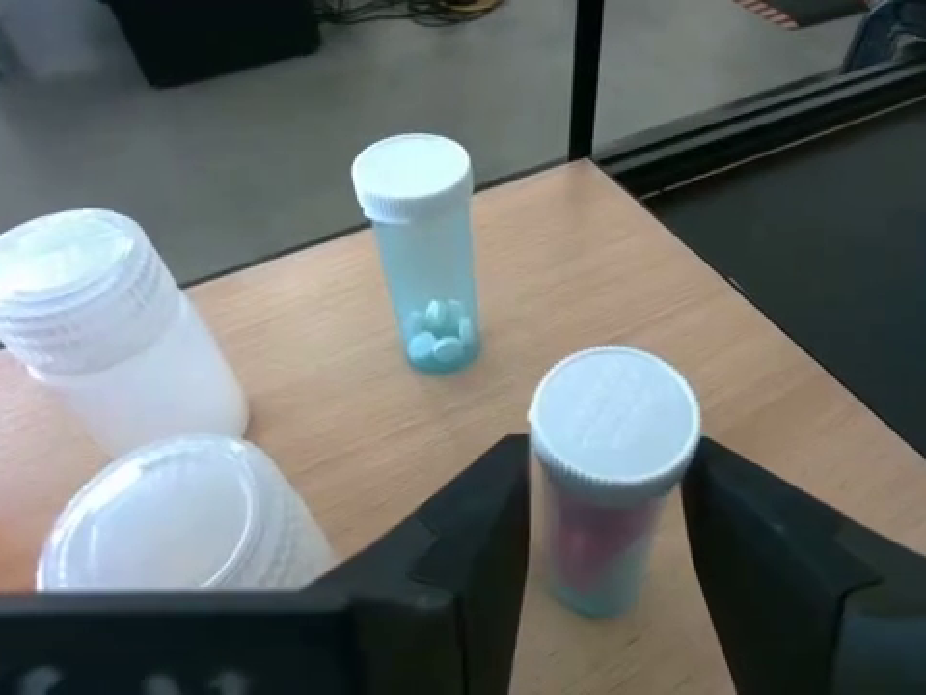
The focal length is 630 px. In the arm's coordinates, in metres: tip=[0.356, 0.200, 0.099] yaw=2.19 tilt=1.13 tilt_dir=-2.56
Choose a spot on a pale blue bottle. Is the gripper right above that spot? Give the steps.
Pale blue bottle: pixel (423, 251)
Spot straight below the gripper: (609, 462)
Error right in the picture: about -0.041 m
Error up in the picture: about 0.058 m
Picture right, in the arm's axes = (cos(yaw), sin(yaw)) = (cos(2.19), sin(2.19)) = (-0.580, 0.814)
Picture up, in the arm's axes = (-sin(yaw), cos(yaw)) = (-0.814, -0.580)
Move = error right * picture right + error up * picture up = -0.041 * (-0.580, 0.814) + 0.058 * (-0.814, -0.580) = (-0.023, -0.067) m
New position = tip + move = (0.356, 0.200) + (-0.023, -0.067) = (0.333, 0.133) m
Length of the move = sqrt((-0.023)^2 + (-0.067)^2) = 0.071 m
Lined up (within 0.02 m)? 0.071 >= 0.02, so no
